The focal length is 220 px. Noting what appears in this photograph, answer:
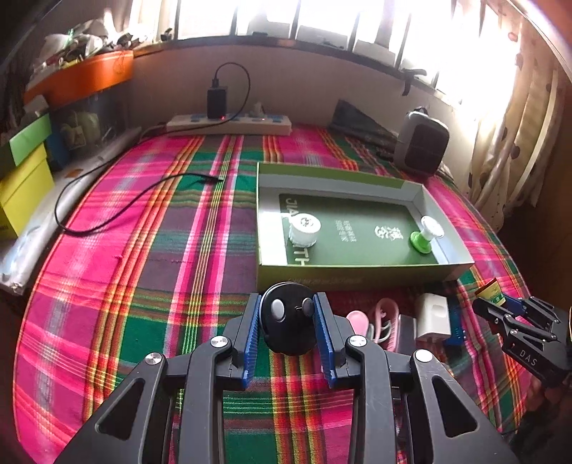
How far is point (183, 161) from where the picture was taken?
11.46 inches

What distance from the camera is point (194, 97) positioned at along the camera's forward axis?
401mm

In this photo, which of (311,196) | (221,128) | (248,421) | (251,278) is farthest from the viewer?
(221,128)

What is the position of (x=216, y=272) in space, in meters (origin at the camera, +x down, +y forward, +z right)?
(0.024, 0.175, -0.057)

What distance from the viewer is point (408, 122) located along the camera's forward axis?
0.333 meters

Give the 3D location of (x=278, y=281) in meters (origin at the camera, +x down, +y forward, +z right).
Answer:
(0.028, 0.156, -0.005)

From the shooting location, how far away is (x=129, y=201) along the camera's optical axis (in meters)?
0.218

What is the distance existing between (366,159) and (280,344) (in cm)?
40.1

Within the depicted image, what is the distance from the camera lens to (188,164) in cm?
28.6

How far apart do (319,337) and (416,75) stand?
661mm

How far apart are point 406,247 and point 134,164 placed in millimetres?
407

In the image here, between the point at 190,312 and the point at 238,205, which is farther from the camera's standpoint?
the point at 238,205

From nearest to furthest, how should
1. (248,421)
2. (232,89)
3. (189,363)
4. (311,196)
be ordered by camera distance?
(189,363)
(248,421)
(311,196)
(232,89)

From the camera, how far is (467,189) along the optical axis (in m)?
0.477

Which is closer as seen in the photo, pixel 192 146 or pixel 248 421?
pixel 248 421

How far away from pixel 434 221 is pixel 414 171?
0.225 m

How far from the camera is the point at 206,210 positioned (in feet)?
0.733

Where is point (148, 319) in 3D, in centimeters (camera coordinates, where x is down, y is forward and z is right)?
(5.8, 13.6, -10.3)

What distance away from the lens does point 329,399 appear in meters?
0.118

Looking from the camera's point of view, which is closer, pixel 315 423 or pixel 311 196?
pixel 315 423

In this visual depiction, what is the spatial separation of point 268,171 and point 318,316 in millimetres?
194

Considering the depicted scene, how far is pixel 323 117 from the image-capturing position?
1.577 feet

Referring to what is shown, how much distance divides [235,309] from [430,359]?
133mm
